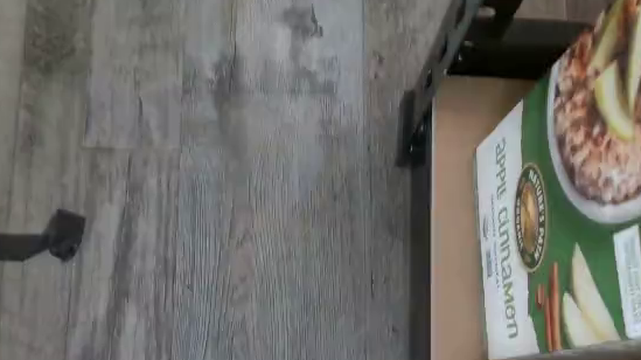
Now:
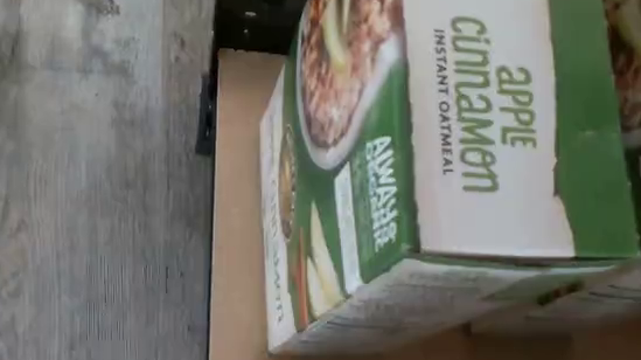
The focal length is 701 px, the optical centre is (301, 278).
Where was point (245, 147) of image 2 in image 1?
[460, 168]
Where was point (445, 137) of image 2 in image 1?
out of view
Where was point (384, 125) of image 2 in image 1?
out of view
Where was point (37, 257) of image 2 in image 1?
[261, 264]
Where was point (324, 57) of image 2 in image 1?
[596, 120]
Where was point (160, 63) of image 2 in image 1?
[361, 81]
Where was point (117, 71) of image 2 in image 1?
[322, 90]
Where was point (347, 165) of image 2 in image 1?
[634, 227]
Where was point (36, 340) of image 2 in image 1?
[263, 338]
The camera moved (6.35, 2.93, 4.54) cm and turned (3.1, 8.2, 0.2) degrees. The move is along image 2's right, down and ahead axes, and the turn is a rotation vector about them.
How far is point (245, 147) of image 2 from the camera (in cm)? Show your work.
In image 1: (460, 168)
Lens distortion: small
Corrected for the turn = (460, 168) rotated by (-3.1, -8.2, -0.2) degrees = (356, 208)
Parallax in x = 356 - 245 = 111 px
Pixels from centre = 356 - 301 = 55 px
Depth = (focal length · move right - pixels from centre · move ahead) / parallax = (701 · 6.35 - 55 · 4.54) / 111 = (4451.35 - 249.7) / 111 = 4201.65 / 111 = 37.9 cm
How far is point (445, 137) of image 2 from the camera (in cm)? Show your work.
In image 1: out of view, so can't triangulate
Depth by eye ≈ 17.8 cm
